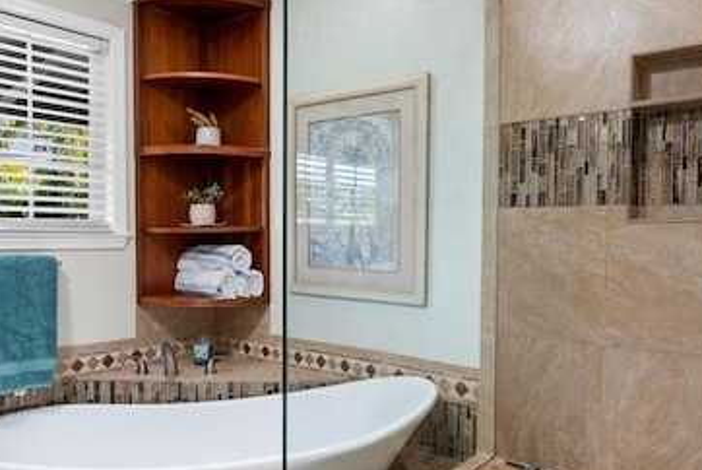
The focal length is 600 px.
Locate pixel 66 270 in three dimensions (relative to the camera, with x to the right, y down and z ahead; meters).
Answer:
(-1.19, 0.15, 2.53)

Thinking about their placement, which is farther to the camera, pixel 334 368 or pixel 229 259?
pixel 229 259

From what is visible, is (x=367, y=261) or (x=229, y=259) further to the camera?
(x=229, y=259)

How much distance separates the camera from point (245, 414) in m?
2.43

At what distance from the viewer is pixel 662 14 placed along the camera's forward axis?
170cm

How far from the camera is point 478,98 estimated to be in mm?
1972

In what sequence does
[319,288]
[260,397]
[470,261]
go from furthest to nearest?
[260,397], [470,261], [319,288]

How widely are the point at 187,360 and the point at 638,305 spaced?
77.7 inches

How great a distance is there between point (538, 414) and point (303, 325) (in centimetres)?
93

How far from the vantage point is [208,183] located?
3000mm

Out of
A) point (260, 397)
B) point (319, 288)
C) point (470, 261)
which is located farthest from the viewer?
point (260, 397)

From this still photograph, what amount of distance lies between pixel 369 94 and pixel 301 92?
0.74 feet

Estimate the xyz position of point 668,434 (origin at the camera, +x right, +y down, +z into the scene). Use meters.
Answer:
(0.90, 0.57, 1.69)

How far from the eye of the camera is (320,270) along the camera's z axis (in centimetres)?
156

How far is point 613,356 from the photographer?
1.78 metres

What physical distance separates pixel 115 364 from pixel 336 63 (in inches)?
71.3

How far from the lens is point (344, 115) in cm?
160

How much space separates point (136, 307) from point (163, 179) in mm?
606

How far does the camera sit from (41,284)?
236 cm

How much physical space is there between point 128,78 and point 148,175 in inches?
17.2

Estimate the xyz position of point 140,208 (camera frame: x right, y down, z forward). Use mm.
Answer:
(-964, -117, 2783)

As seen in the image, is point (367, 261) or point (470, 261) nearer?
point (367, 261)

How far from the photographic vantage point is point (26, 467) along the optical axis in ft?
5.88
